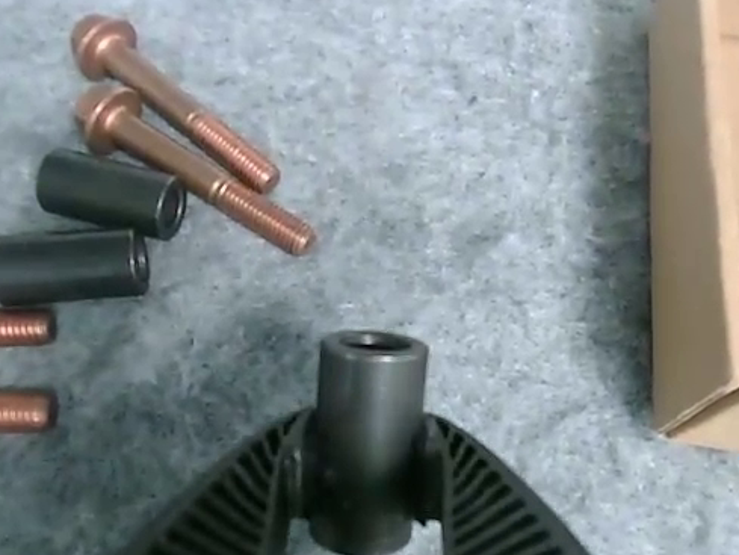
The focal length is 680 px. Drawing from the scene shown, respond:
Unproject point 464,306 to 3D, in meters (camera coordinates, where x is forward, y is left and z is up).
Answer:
(0.180, -0.025, -0.008)

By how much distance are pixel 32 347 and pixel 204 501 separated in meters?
0.09

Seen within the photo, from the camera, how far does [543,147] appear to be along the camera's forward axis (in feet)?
0.68

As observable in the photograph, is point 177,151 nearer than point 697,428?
No

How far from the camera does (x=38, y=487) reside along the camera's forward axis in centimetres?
15.5

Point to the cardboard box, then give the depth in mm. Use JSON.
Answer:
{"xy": [689, 212], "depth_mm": 167}

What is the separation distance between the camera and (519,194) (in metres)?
0.20

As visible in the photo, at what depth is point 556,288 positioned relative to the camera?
0.606 ft

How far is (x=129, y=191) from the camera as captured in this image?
0.17 meters

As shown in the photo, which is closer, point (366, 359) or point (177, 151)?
point (366, 359)

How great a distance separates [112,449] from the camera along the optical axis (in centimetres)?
15.9

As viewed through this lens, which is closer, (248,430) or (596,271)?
(248,430)

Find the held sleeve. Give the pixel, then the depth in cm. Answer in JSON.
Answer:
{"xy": [369, 384], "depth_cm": 11.6}

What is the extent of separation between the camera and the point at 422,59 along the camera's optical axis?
22.2cm

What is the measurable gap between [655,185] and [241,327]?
0.408ft

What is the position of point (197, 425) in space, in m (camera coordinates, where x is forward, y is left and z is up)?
(0.162, 0.041, -0.035)

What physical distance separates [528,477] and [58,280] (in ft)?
0.40

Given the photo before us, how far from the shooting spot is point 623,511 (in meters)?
0.16

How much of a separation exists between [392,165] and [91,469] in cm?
11.2
